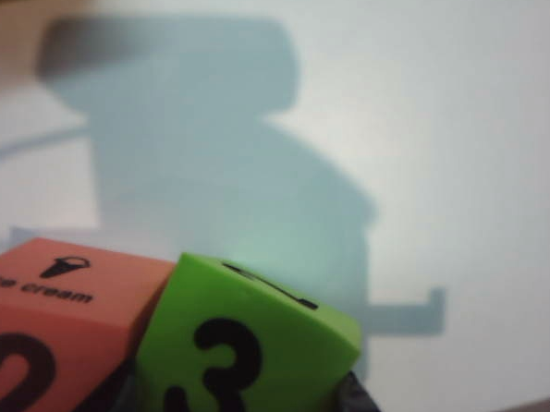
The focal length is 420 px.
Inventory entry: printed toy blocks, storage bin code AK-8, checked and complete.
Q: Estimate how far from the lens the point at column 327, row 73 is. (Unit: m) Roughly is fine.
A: 0.14 m
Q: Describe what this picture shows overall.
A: Two colourful blocks with black printing, one reddish-orange and one bright green, sit side by side at the bottom of the view. Behind them is a pale, plain surface with a large bluish-grey shadow cast across it.
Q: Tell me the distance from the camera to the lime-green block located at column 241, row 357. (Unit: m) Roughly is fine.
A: 0.09 m
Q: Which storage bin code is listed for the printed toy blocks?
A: The storage bin code listed is AK-8.
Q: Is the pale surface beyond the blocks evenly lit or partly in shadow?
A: It is partly in shadow.
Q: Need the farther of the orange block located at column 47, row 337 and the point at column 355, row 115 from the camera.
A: the point at column 355, row 115
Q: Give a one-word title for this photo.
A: Blocks
